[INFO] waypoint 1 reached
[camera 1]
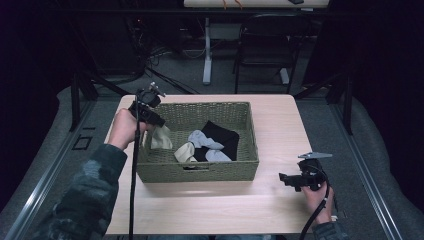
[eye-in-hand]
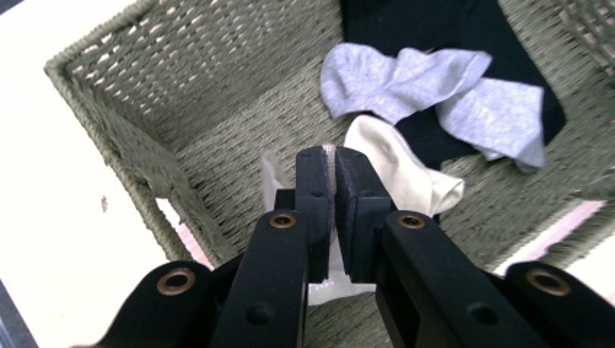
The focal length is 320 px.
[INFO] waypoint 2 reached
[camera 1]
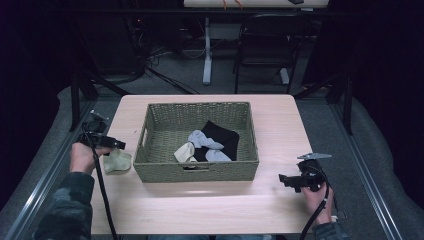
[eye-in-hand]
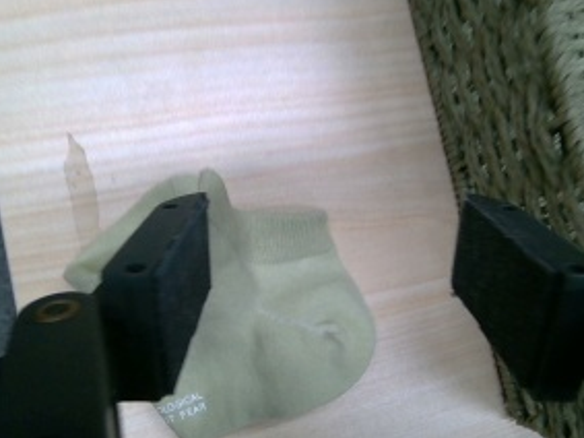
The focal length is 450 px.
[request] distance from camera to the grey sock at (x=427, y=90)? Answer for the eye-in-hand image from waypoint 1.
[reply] I'd say 0.25 meters.
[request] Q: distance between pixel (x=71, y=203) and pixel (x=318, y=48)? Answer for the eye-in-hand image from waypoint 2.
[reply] Around 0.12 meters.
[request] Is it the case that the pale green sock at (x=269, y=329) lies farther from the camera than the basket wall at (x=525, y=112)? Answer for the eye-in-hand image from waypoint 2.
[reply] yes
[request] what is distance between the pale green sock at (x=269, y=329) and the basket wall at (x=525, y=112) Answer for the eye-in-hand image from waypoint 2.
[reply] It's about 0.12 meters.
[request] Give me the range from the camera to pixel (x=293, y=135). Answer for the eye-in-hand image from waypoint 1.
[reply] Depth: 0.29 meters.
